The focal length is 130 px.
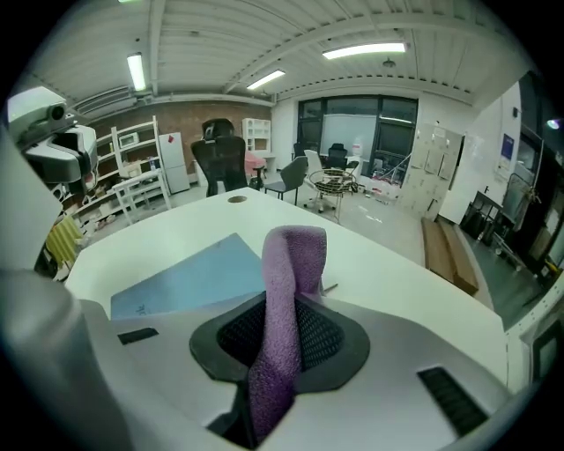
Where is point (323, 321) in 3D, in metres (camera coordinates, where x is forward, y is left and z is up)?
(0.064, -0.023, -0.052)

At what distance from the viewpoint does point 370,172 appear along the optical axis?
2962 mm

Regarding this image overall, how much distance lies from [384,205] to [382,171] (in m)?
1.07

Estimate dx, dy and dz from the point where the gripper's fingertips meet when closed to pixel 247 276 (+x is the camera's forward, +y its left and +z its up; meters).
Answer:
(0.036, 0.032, -0.001)

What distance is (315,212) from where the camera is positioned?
198.2 cm

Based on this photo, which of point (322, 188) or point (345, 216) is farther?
point (345, 216)

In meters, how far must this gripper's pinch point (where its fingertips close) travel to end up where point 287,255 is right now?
0.03

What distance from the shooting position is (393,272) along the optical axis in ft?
0.51

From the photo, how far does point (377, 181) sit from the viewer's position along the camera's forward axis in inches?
103.68

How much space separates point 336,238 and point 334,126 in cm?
432.3

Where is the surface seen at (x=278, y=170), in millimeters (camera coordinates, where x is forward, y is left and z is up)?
(4864, 166, 2203)

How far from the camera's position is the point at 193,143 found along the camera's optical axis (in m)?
0.89

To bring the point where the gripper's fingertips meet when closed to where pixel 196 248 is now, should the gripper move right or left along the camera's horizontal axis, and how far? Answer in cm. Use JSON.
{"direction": "left", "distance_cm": 13.5}

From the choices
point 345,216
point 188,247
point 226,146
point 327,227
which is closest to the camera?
point 188,247

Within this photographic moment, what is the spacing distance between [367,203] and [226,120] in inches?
109.40

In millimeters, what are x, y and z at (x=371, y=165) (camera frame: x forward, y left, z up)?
(2866, -2285, 1613)

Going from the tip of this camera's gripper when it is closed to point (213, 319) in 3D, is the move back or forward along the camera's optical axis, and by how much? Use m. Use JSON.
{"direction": "back", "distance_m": 0.045}

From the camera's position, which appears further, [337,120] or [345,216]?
[337,120]

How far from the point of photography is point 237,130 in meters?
3.62

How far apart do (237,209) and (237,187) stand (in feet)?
3.16

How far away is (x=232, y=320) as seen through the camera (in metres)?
0.06

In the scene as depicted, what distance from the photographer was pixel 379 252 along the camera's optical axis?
0.19 metres

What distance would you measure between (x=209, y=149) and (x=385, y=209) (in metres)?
2.96

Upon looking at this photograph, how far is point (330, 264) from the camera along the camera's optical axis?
6.88 inches

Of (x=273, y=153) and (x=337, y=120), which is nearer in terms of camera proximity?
(x=337, y=120)

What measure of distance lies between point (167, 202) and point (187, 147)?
2.33 metres

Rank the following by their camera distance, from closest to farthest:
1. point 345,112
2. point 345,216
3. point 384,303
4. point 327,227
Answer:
point 384,303 → point 327,227 → point 345,216 → point 345,112
